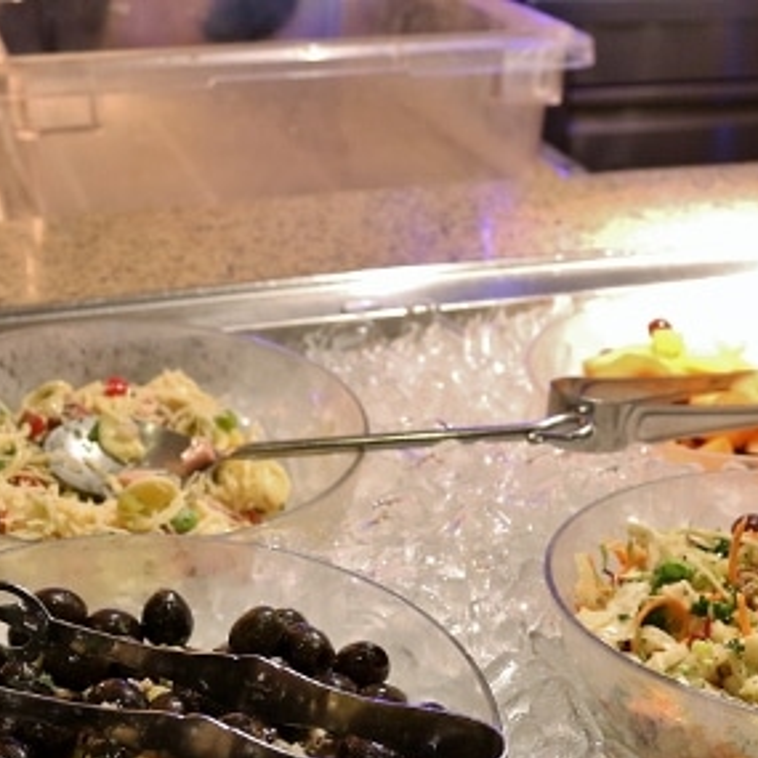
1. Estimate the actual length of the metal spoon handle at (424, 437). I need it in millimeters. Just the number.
194
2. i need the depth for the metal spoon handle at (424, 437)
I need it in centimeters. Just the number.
121.0
